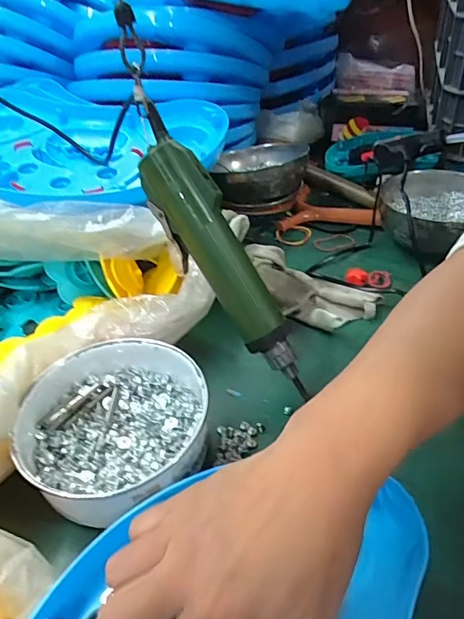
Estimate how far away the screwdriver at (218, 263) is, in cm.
38.9
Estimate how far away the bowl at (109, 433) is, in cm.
35.9
